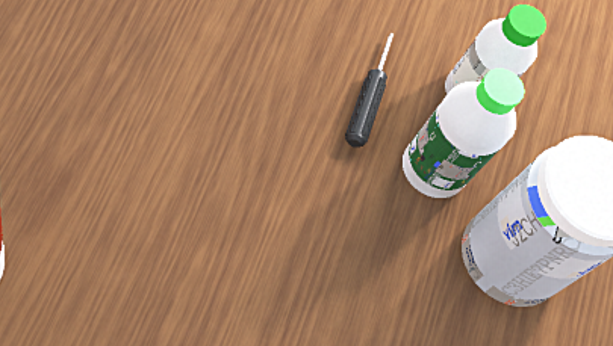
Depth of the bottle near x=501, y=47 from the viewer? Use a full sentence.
Measured from the camera, the bottle near x=501, y=47 is 74.0 cm away.
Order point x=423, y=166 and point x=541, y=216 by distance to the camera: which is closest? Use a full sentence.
Of point x=541, y=216 and point x=423, y=166, the one nearer the lens is point x=541, y=216.
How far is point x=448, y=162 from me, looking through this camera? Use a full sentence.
The camera sees point x=448, y=162 at a depth of 71.1 cm.
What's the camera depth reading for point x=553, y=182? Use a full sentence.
In camera coordinates, point x=553, y=182 has a depth of 62.7 cm.
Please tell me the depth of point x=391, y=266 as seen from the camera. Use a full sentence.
The range from the camera to point x=391, y=266 is 71.8 cm.
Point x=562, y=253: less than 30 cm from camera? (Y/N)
N
